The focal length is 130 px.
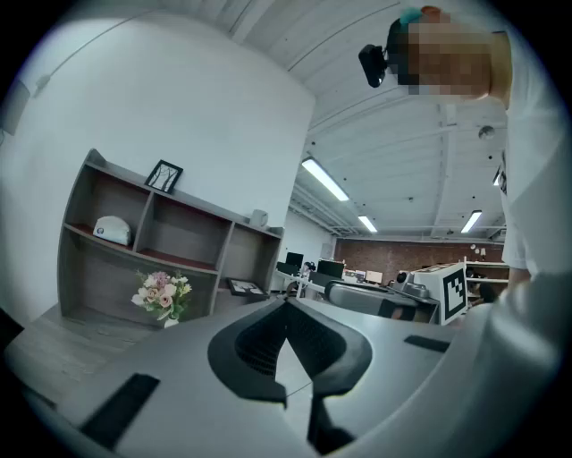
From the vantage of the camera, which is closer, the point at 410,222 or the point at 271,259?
the point at 271,259

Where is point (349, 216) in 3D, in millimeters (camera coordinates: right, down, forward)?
(1996, -434, 4008)

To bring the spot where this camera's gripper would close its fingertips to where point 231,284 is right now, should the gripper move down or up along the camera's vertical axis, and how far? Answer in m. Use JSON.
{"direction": "down", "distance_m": 0.183}

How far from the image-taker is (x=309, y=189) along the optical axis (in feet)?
10.462

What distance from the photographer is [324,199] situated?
11.325 feet

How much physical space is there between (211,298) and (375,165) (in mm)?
2665

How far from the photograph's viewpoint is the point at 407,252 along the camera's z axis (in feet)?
12.614

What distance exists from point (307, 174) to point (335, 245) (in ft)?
12.491

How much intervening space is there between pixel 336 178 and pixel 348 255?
12.536ft

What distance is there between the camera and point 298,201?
12.532 ft

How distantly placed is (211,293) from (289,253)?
10.148ft

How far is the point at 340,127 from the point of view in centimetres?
148.2

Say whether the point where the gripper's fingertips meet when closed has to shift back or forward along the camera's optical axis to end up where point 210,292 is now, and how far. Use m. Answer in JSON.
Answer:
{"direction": "forward", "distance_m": 0.380}

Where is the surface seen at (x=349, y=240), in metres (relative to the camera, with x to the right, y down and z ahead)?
(2.647, 0.435, 5.322)

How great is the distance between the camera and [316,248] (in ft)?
15.558

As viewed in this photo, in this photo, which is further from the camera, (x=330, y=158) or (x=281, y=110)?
(x=330, y=158)

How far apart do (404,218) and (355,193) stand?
1856 mm

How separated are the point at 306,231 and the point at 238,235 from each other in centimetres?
383.3

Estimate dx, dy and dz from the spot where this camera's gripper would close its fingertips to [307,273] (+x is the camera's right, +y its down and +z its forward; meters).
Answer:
(0.546, 1.078, 3.273)

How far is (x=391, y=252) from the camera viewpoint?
4.235 m

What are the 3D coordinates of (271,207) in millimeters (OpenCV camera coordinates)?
(-91, -130, 794)

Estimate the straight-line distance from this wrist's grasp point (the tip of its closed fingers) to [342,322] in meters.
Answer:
0.054

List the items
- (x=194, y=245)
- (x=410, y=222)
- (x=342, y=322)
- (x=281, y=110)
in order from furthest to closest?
1. (x=410, y=222)
2. (x=281, y=110)
3. (x=194, y=245)
4. (x=342, y=322)

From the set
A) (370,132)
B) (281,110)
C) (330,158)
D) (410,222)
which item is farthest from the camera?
(410,222)

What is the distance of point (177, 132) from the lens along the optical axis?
0.440m

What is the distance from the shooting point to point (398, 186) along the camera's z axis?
6.963ft
